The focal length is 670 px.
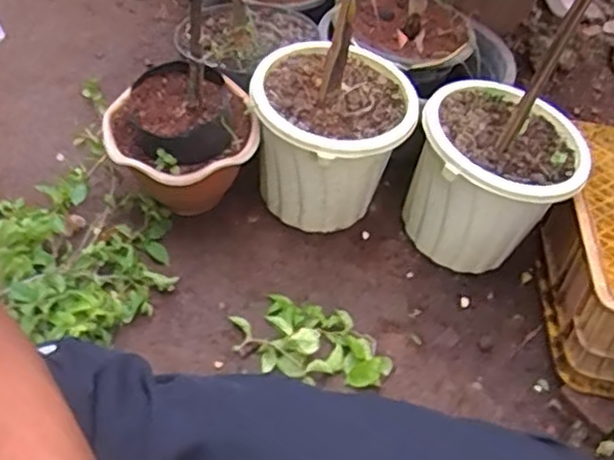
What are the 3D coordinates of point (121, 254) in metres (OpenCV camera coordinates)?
(-0.300, 0.037, 1.082)

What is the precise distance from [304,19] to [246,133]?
1.130 feet

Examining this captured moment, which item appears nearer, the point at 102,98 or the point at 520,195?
the point at 520,195

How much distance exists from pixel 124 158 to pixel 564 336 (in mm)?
731

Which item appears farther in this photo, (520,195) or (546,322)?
(546,322)

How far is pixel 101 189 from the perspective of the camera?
1215 millimetres

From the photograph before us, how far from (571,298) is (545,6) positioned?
1.025m

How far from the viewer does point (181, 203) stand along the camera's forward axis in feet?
3.743

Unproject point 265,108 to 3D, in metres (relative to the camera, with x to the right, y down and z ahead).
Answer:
(-0.064, -0.185, 1.008)

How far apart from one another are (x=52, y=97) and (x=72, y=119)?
0.256ft

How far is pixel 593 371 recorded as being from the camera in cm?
100.7

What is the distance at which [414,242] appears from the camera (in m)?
1.195

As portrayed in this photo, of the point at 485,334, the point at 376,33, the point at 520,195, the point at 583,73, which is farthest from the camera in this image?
the point at 583,73

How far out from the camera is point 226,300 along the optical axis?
1079 mm

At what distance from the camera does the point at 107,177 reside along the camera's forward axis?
120.6cm

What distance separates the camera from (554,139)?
3.632ft

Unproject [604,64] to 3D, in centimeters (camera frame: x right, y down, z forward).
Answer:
(74.6, -41.8, 167.6)

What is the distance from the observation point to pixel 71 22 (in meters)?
1.544

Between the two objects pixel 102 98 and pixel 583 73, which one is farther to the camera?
pixel 583 73

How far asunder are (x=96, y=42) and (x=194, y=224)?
599 millimetres

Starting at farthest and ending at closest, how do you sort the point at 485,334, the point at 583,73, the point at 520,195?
1. the point at 583,73
2. the point at 485,334
3. the point at 520,195

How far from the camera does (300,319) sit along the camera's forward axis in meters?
1.056

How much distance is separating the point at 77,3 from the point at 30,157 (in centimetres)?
54.8
